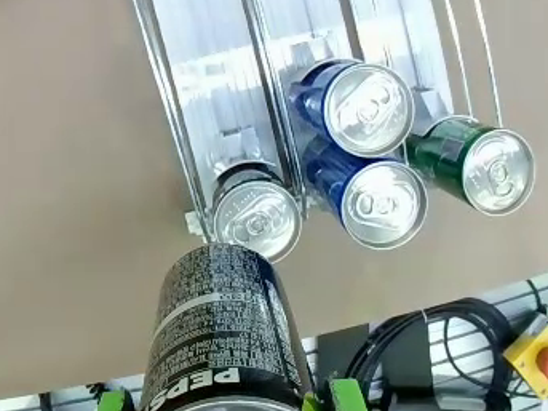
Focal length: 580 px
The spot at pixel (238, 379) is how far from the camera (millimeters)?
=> 129
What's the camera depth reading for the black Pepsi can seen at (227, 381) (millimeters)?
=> 129
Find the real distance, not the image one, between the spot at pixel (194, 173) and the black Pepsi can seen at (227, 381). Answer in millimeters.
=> 337
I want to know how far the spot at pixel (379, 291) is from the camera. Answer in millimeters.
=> 501
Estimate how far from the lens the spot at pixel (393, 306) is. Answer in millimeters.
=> 506
